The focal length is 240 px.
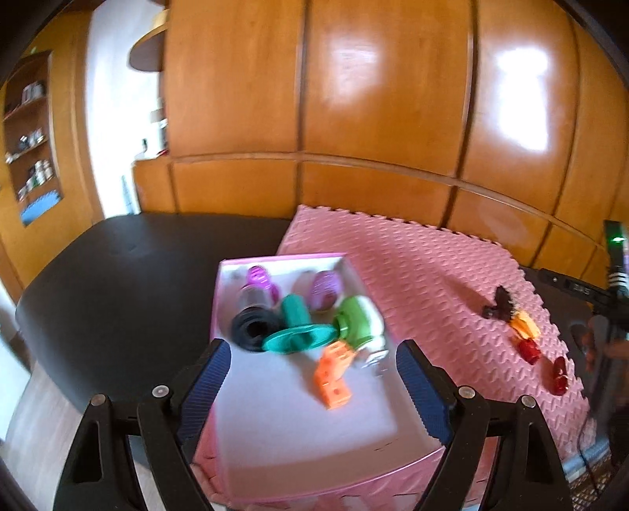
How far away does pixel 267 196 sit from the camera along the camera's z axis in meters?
0.593

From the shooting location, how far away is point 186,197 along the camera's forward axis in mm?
623

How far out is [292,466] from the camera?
0.160 m

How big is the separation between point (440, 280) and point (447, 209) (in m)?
0.254

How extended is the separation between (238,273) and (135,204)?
2.322ft

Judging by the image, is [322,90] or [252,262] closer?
[252,262]

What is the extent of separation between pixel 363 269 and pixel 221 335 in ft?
0.806

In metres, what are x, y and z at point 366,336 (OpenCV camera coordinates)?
(0.053, 0.063, 0.233)

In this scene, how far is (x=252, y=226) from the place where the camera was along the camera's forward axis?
1.844 feet

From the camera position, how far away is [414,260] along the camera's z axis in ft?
1.423

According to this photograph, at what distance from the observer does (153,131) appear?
1.898 feet

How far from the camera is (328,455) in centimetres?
17.0

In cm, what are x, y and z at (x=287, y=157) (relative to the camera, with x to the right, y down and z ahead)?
(-6.0, -27.7, 52.6)

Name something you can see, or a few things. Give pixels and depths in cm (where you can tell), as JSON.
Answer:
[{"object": "dark tabletop", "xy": [118, 275], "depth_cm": 39.6}, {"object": "green cylinder", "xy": [354, 318], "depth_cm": 24.3}, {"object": "pink-walled box", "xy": [275, 393], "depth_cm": 21.8}, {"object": "shelves", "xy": [31, 137]}, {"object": "orange perforated block", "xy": [334, 377], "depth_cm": 20.5}]

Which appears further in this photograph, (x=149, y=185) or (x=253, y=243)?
(x=149, y=185)

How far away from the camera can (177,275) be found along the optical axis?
402mm

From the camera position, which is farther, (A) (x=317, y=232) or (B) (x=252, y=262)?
(A) (x=317, y=232)

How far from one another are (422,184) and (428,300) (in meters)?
0.312
